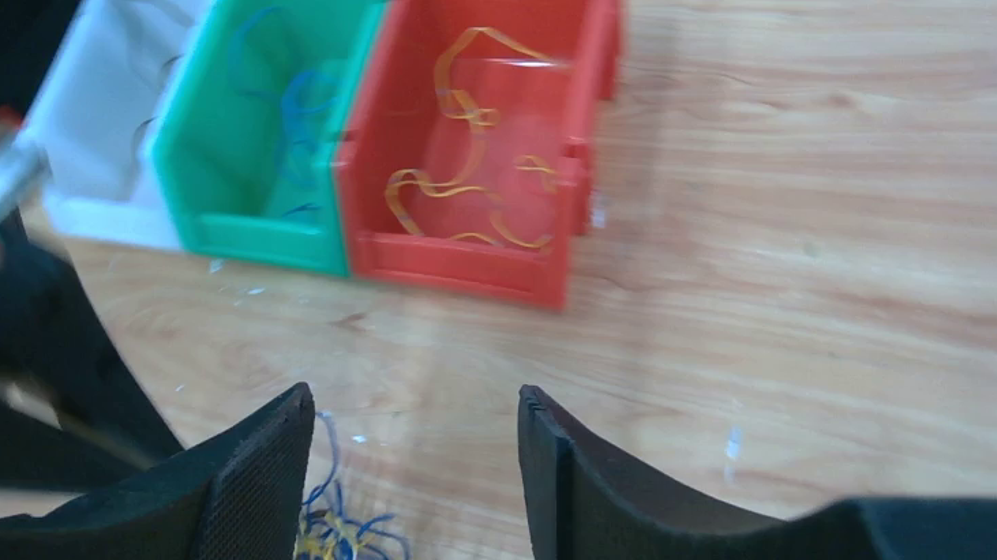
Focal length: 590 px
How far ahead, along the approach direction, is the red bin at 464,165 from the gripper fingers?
roughly 22.6 centimeters
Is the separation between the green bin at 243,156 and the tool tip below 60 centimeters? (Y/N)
Y
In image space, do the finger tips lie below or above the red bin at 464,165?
below
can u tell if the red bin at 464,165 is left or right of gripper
right
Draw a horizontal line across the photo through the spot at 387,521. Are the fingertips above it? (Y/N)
Y
